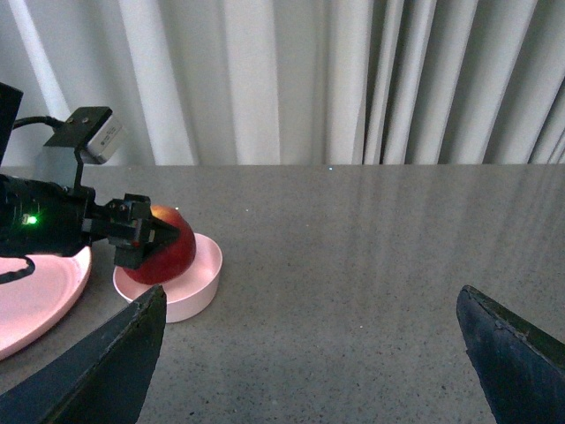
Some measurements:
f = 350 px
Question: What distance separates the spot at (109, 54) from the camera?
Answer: 632 mm.

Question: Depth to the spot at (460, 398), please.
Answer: 307 mm.

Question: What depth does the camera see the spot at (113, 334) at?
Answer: 77 mm.

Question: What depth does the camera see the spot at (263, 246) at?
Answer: 490 mm.

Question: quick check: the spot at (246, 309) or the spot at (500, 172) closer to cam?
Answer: The spot at (246, 309).

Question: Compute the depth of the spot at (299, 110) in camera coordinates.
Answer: 661 mm.

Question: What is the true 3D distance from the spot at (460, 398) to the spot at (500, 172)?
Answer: 532 mm.

